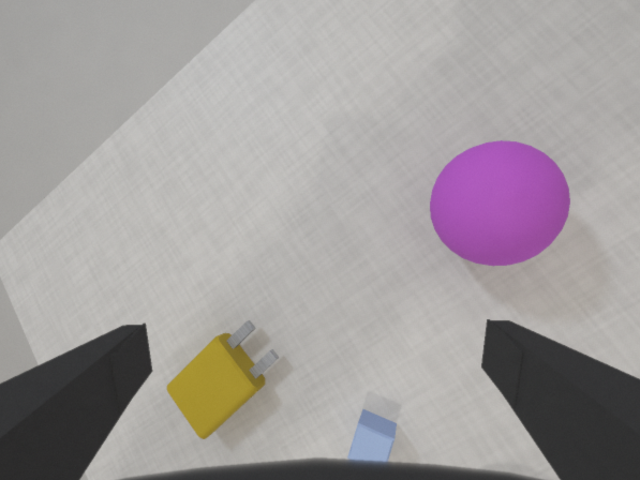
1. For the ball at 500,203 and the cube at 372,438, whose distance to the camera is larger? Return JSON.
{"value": "cube"}
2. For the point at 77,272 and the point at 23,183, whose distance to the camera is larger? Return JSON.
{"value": "point at 23,183"}
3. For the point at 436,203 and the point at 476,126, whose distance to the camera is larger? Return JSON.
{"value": "point at 476,126"}
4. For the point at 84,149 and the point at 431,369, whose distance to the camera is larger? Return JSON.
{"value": "point at 84,149"}
